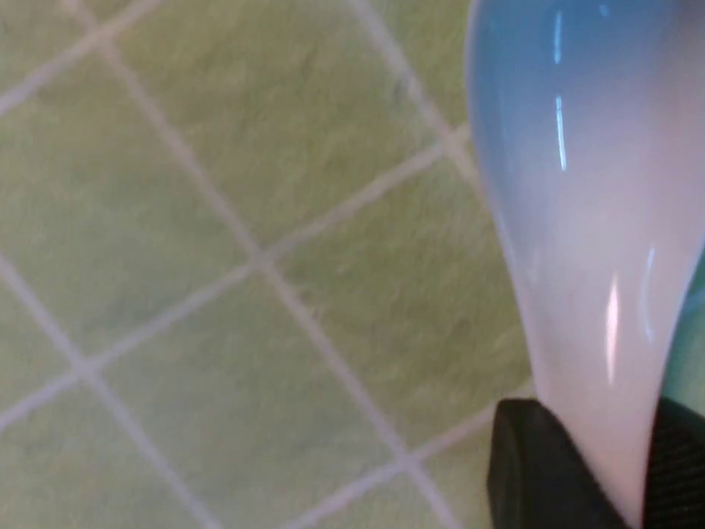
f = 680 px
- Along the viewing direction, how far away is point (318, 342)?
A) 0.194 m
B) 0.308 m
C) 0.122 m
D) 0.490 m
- C)
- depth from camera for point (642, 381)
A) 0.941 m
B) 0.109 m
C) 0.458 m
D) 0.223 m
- B)
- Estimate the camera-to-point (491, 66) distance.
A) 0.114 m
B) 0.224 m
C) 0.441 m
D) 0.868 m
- A)
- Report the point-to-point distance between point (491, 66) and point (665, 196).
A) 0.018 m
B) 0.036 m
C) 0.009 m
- B)
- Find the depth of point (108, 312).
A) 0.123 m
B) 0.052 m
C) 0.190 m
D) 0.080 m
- A)
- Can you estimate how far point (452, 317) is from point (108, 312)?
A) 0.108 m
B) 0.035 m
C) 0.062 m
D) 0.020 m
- C)
